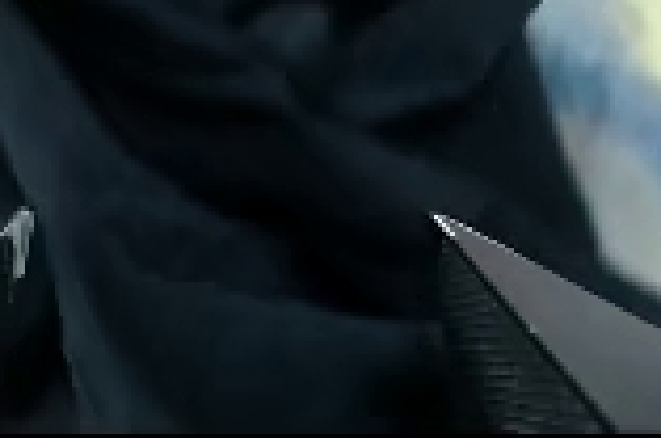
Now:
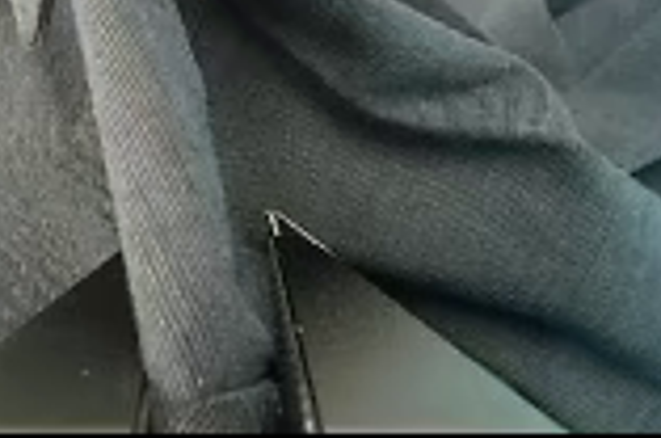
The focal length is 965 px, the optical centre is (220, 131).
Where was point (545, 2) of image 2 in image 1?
[331, 35]
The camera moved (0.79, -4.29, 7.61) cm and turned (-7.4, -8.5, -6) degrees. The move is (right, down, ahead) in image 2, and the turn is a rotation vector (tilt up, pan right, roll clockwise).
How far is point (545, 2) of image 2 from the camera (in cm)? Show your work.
Match in image 1: (331, 35)
Lens distortion: small
With the camera's turn undone = (331, 35) rotated by (7.4, 8.5, 6) degrees = (500, -77)
Parallax in y = -77 - 2 = -79 px
Pixels from centre = -77 - 131 = -208 px
Depth = (focal length × move down - pixels from centre × move ahead) / parallax = (965 × (-4.29) - (-208) × 7.61) / (-79) = (-4139.85 - (-1582.88)) / (-79) = -2556.97 / (-79) = 32.4 cm
